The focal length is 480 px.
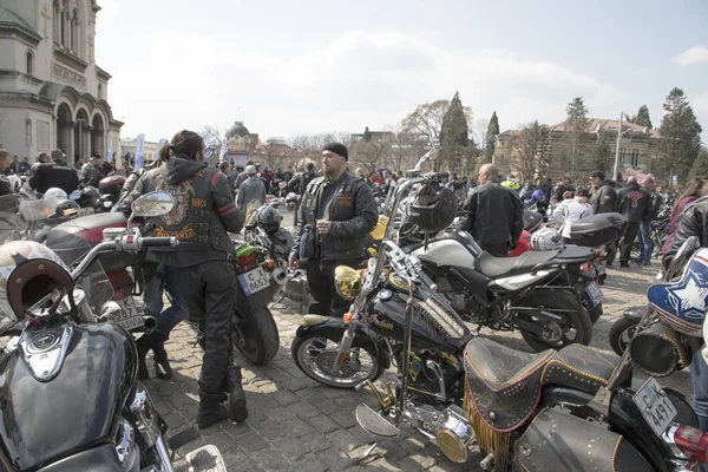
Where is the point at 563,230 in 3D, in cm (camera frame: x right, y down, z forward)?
(304, -8, 702)

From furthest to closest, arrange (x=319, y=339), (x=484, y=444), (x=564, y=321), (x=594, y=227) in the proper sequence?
1. (x=594, y=227)
2. (x=564, y=321)
3. (x=319, y=339)
4. (x=484, y=444)

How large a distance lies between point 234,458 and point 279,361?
1486 mm

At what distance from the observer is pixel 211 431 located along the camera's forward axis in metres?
3.23

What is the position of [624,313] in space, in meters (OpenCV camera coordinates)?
(2.61, 0.74, 4.66)

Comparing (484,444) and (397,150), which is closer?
(484,444)

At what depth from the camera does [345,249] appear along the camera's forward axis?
4.23 m

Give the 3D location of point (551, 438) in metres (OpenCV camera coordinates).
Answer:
(0.81, 0.83, 1.97)

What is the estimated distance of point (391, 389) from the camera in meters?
3.08

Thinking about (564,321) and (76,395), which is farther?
(564,321)

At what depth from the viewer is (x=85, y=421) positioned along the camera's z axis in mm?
1450

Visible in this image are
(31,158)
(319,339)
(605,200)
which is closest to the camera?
(319,339)

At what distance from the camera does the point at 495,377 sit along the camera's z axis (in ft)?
7.50

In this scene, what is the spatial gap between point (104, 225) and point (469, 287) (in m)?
3.32

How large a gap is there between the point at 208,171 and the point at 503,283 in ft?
8.97

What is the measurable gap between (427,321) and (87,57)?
45.2m

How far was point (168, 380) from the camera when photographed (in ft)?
12.9

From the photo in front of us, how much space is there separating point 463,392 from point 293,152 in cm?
6787

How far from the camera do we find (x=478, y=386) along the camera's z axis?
234cm

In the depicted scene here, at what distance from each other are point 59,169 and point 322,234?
6549mm

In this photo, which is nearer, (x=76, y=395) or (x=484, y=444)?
(x=76, y=395)

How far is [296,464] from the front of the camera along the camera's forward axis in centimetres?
290

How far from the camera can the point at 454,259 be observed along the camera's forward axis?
15.0ft
